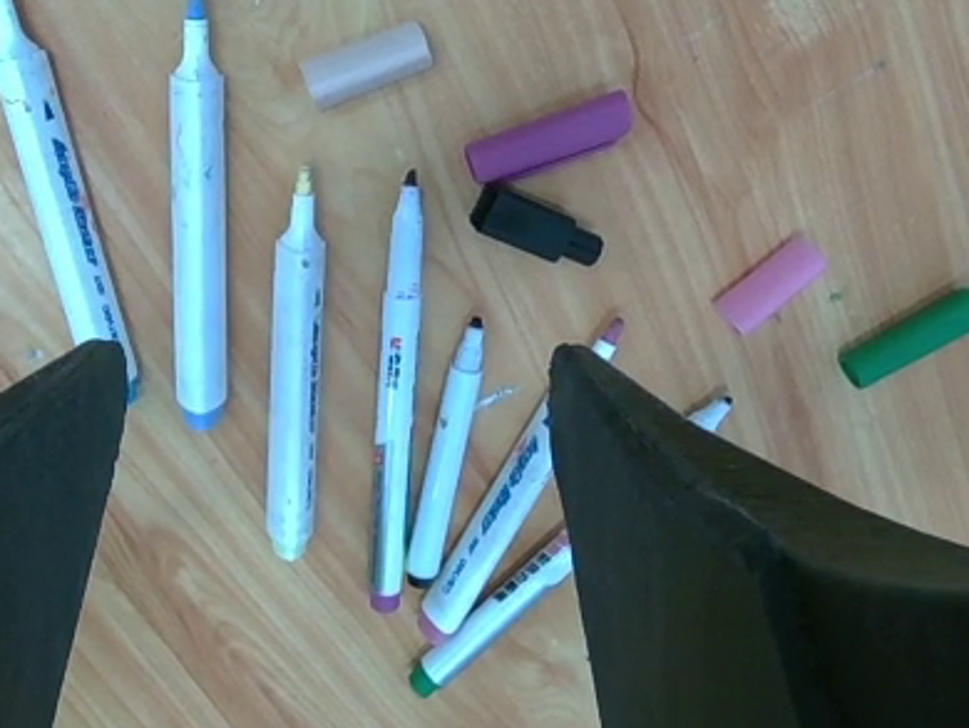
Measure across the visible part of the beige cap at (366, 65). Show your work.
Real size ≈ 2.9 cm
Edge pixels: (310, 87), (426, 42)
Size in pixels = √((426 - 310)² + (87 - 42)²) = 124 px
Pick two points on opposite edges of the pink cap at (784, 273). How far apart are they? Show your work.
Real size ≈ 3.1 cm
Edge pixels: (728, 320), (817, 247)
Size in pixels = √((817 - 728)² + (320 - 247)²) = 115 px
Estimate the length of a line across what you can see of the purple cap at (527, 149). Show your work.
Real size ≈ 4.3 cm
Edge pixels: (470, 170), (633, 111)
Size in pixels = √((633 - 470)² + (170 - 111)²) = 173 px
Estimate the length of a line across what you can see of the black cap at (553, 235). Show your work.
Real size ≈ 3.6 cm
Edge pixels: (478, 203), (599, 255)
Size in pixels = √((599 - 478)² + (255 - 203)²) = 132 px
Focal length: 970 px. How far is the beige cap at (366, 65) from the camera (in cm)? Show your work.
Depth = focal length · real size / size in pixels = 970 · 2.9 / 124 = 22.7 cm
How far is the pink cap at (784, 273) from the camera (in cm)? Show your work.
Depth = focal length · real size / size in pixels = 970 · 3.1 / 115 = 26.1 cm
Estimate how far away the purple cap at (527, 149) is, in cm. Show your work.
Depth = focal length · real size / size in pixels = 970 · 4.3 / 173 = 24.1 cm
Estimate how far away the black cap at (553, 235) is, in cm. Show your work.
Depth = focal length · real size / size in pixels = 970 · 3.6 / 132 = 26.5 cm
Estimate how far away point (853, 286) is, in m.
0.278
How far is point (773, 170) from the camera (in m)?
0.262
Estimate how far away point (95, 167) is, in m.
0.238
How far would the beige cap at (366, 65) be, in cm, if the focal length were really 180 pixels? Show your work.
Depth = focal length · real size / size in pixels = 180 · 2.9 / 124 = 4.2 cm
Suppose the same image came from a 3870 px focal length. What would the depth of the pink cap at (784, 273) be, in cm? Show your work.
Depth = focal length · real size / size in pixels = 3870 · 3.1 / 115 = 104.3 cm
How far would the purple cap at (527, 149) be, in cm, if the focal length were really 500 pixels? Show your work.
Depth = focal length · real size / size in pixels = 500 · 4.3 / 173 = 12.4 cm
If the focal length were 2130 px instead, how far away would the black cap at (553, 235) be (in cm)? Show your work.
Depth = focal length · real size / size in pixels = 2130 · 3.6 / 132 = 58.1 cm
